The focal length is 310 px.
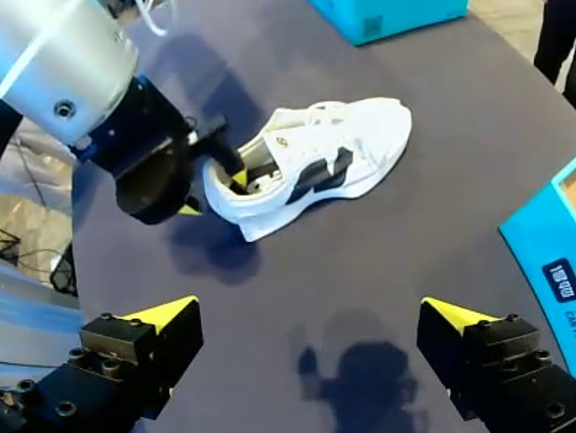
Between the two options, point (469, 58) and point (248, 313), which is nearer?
point (248, 313)

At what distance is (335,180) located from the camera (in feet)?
1.200

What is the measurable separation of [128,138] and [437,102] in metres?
0.446

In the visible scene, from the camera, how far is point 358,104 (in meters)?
0.376

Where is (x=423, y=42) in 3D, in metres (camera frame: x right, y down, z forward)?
(0.260, -0.336, 0.480)

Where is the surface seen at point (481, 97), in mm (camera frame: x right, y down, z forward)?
(328, -199, 415)

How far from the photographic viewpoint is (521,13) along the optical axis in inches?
56.63

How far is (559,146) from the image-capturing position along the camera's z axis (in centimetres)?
35.3

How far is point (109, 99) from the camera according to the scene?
0.167 meters

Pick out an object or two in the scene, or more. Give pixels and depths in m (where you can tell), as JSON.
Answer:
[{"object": "white shoe", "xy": [320, 161], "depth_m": 0.340}, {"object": "blue shoebox", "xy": [572, 272]}]

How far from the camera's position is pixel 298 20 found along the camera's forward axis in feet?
1.846

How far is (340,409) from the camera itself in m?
0.311

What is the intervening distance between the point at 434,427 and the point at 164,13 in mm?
1114

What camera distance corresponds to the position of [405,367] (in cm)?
31.4

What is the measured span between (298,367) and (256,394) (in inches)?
2.63

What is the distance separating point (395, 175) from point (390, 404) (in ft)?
0.994

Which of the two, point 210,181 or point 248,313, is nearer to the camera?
point 210,181
